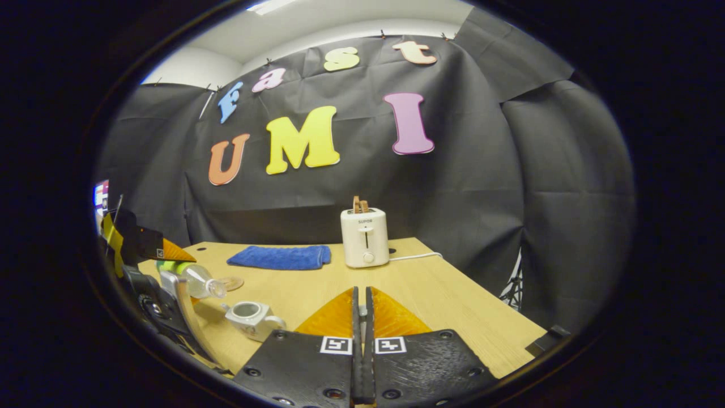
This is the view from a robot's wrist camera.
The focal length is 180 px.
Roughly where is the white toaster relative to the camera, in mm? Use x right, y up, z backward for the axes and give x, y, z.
-4, -48, -465
